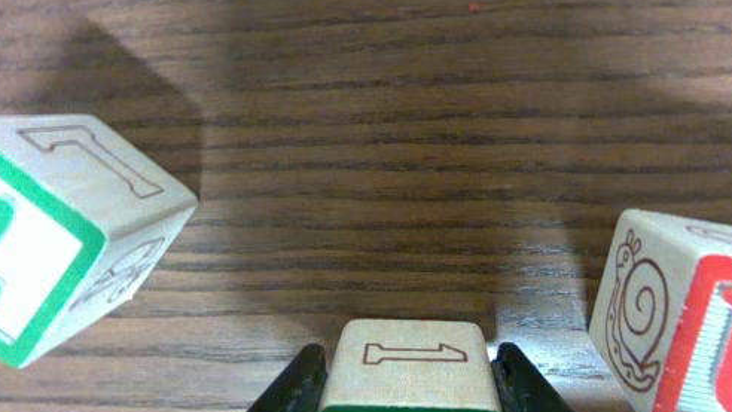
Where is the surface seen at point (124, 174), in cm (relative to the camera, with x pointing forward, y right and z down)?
(9.1, -4.4, -0.6)

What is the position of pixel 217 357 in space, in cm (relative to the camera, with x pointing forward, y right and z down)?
(11.2, -3.3, 3.4)

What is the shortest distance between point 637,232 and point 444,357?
42mm

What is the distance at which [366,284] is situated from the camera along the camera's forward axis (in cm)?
10.4

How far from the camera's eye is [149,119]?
10.3 cm

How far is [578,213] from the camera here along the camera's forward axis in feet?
0.312

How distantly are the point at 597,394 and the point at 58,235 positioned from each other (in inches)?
4.22

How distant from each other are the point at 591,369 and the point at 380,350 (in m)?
0.048

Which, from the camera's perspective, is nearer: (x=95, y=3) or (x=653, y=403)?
(x=653, y=403)

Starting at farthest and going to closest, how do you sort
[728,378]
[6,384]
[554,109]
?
[6,384], [554,109], [728,378]

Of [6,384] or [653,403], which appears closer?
[653,403]

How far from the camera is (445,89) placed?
0.094m

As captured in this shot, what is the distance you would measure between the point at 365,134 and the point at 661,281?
59mm

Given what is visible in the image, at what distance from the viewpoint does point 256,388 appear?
0.112 metres

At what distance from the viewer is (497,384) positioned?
78 mm

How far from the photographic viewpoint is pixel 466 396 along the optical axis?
7.6 cm

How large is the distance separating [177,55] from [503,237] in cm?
7.5

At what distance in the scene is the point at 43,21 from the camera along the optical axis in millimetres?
101

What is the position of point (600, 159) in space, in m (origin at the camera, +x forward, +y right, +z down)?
(0.092, 0.046, -0.009)

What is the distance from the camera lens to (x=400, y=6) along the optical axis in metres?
0.092

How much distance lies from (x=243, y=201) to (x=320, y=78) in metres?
0.030

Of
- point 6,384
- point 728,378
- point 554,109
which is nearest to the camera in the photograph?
point 728,378
